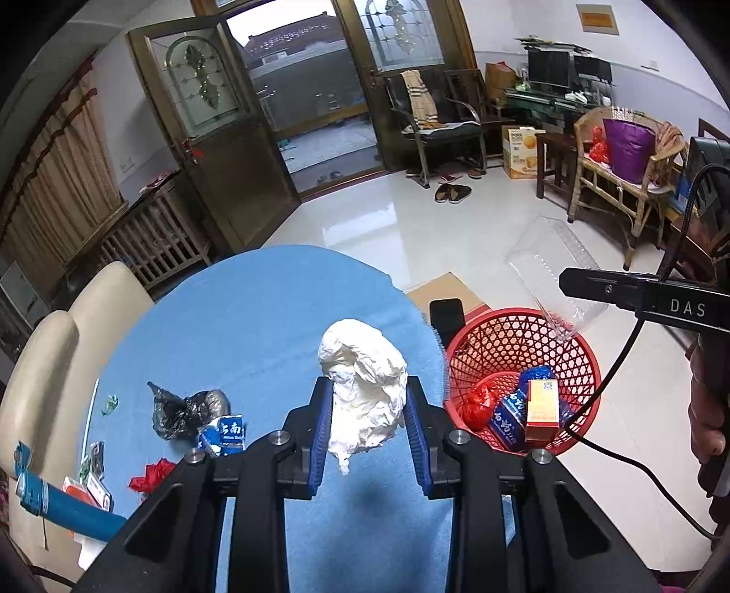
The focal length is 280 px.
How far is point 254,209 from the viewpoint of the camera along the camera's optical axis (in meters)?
1.99

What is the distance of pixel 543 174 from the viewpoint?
144.0 centimetres

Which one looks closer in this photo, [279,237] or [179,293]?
[179,293]

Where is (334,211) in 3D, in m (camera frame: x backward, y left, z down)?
(-2.132, 0.233, -0.815)

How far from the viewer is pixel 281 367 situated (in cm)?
39.9

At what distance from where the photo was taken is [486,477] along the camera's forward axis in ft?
0.19

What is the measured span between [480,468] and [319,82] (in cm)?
281.6

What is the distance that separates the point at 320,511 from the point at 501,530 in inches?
10.91

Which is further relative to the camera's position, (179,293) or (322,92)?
(322,92)

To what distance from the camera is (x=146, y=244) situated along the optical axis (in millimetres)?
1701

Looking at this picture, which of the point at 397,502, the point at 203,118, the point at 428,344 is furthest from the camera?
the point at 203,118

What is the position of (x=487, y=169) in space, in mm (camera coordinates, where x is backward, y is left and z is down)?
(-2055, -1076, -1255)

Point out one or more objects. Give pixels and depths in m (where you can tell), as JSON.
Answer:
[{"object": "crumpled white paper wad", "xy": [363, 379], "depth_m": 0.116}, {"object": "red scrap", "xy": [150, 475]}, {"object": "blue packet", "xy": [224, 436], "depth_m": 0.299}, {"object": "yellow box", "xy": [543, 408], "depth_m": 0.303}, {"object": "red wrapper", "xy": [479, 404], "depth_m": 0.384}, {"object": "blue tube", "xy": [64, 504]}]

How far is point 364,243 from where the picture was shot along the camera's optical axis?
1.69 metres

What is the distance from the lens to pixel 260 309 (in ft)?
1.67

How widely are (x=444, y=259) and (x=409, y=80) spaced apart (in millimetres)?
1695

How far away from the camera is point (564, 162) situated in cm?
142.5

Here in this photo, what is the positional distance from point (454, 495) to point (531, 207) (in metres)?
1.98
